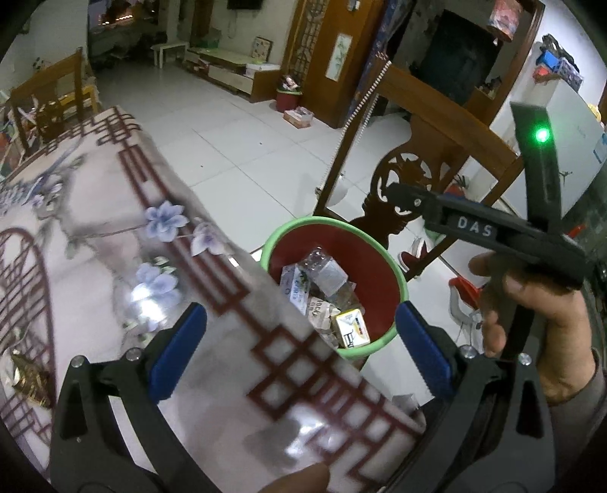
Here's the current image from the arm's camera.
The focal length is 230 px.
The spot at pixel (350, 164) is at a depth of 1797 millimeters.
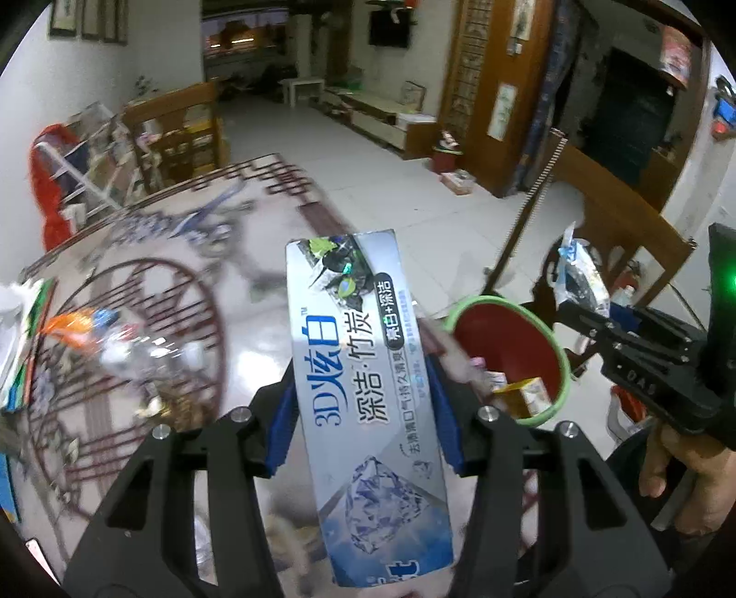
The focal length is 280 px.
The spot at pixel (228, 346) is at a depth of 303 millimeters.
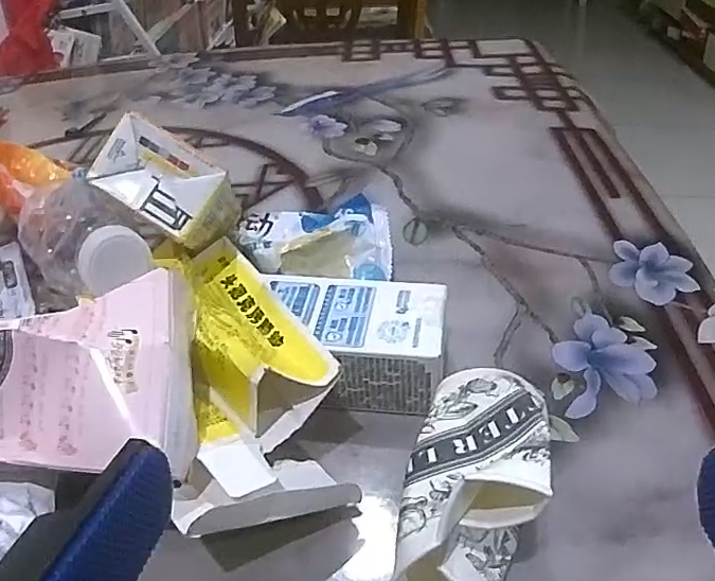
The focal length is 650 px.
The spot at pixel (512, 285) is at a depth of 366 millimeters.
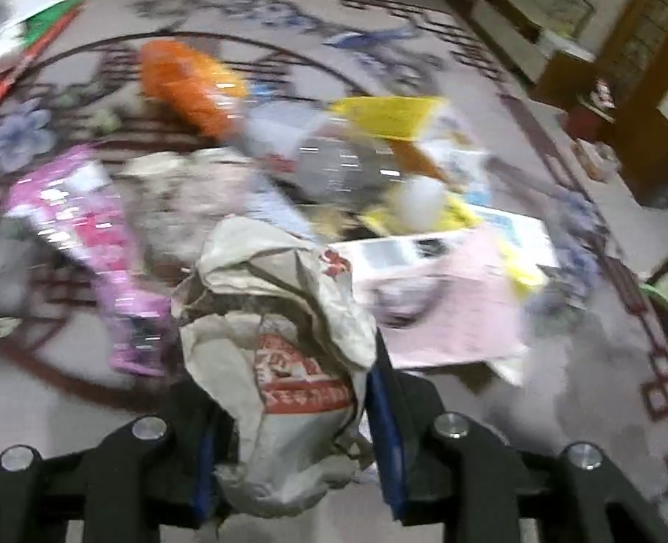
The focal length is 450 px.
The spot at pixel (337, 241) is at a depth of 273 millimeters.
